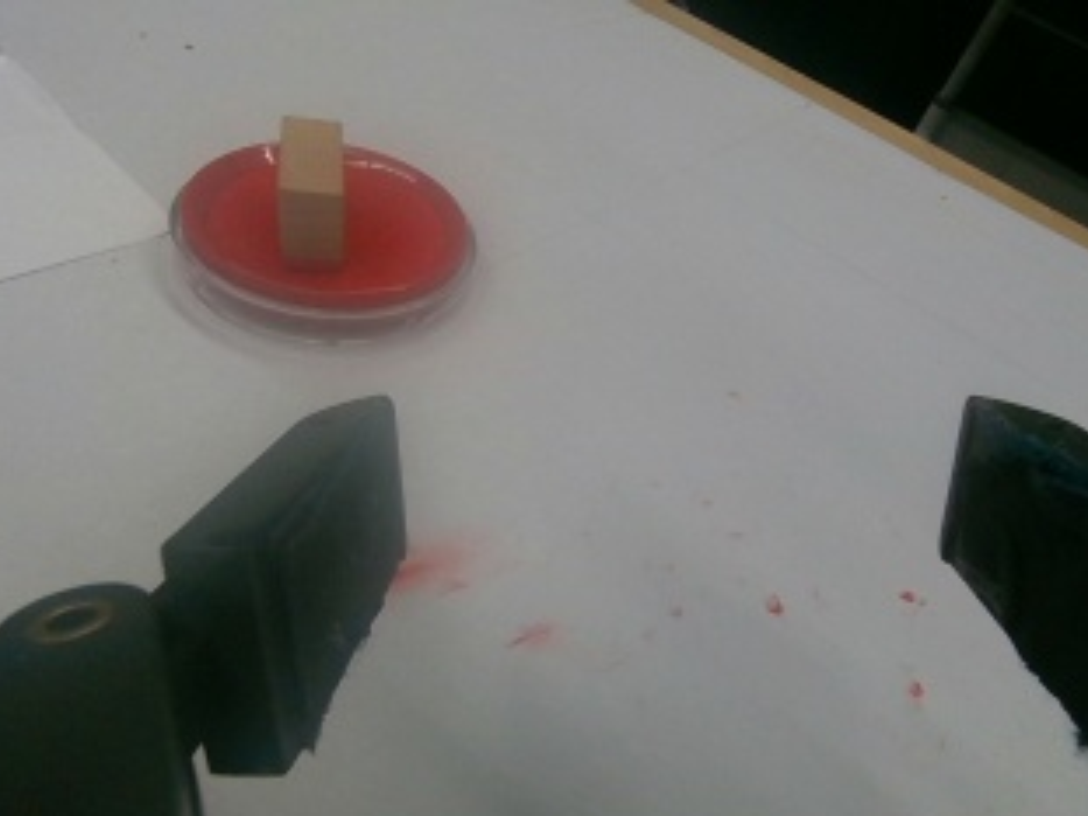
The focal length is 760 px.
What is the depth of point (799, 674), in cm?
17.1
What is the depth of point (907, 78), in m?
1.562
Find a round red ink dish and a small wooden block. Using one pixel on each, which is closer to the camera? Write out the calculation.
Round red ink dish: at (404, 236), depth: about 21.4 cm
Small wooden block: at (309, 183), depth: about 17.9 cm
Compare the depths: 17.9 < 21.4
Closer to the camera: small wooden block
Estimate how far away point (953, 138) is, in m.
1.552
